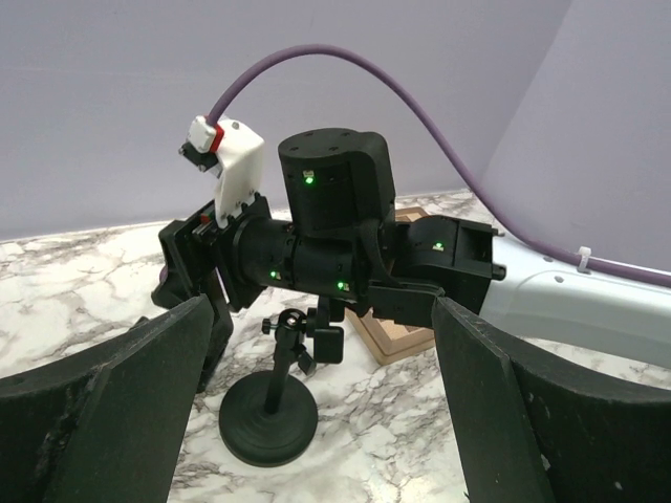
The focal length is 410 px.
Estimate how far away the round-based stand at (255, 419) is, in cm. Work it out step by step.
Real size ~ 10.9 cm
Opposite edges: (219, 419), (317, 419)
Apparent size = 317 - 219 = 98 px
Distance = focal length * real size / apparent size = 410 * 10.9 / 98 = 45.6 cm
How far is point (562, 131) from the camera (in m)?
0.84
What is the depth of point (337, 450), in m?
0.47
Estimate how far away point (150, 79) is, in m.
0.54
